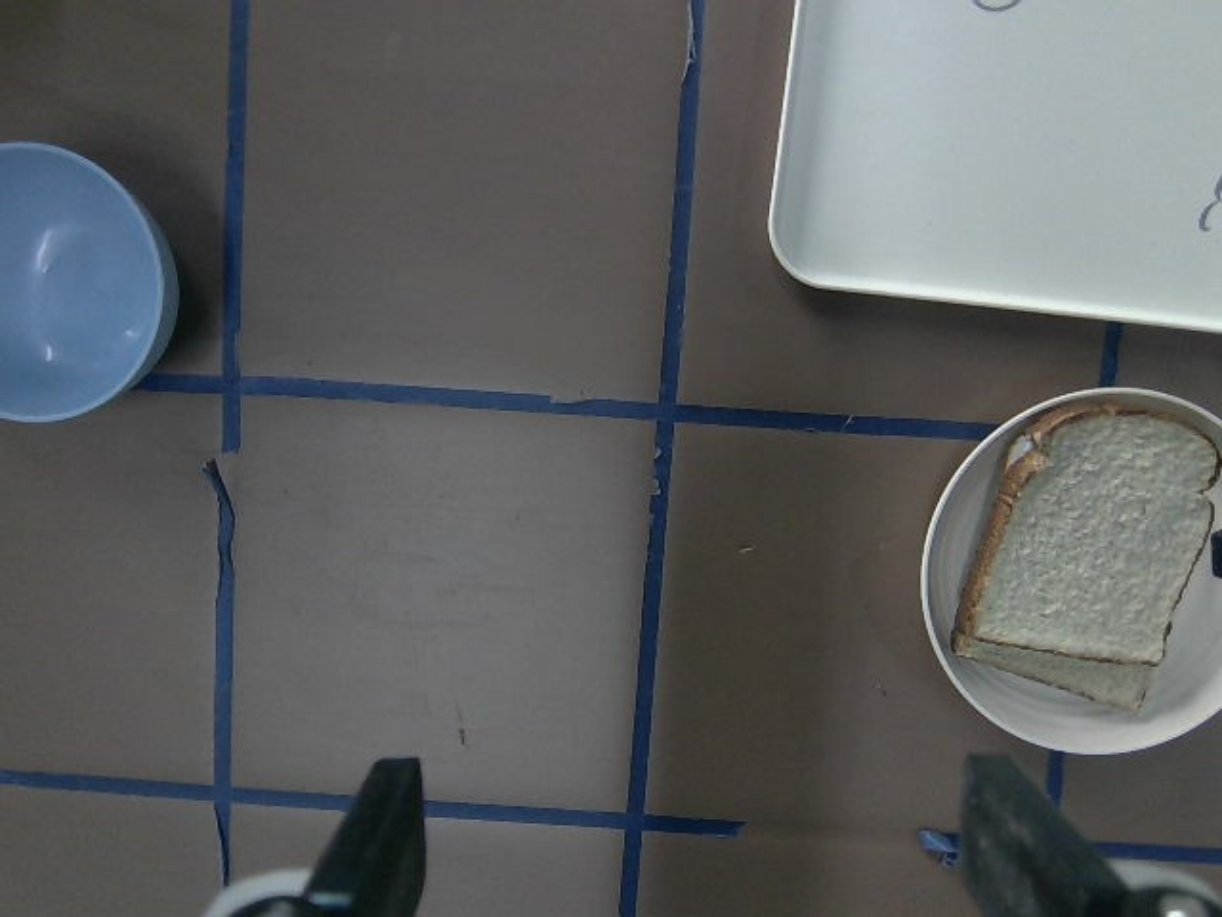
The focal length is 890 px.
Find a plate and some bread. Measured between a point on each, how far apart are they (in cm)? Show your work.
Plate: at (1033, 711), depth ≈ 49.1 cm
Bread: at (1100, 520), depth ≈ 44.9 cm
Difference in the image plane ≈ 11.0 cm
Depth difference = 49.1 - 44.9 = 4.2 cm
Straight-line distance = √(difference in the image plane² + depth difference²) = √(11.0² + 4.2²) = 11.8 cm
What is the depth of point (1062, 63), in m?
0.47
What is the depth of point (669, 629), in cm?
50.2
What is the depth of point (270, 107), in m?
0.47
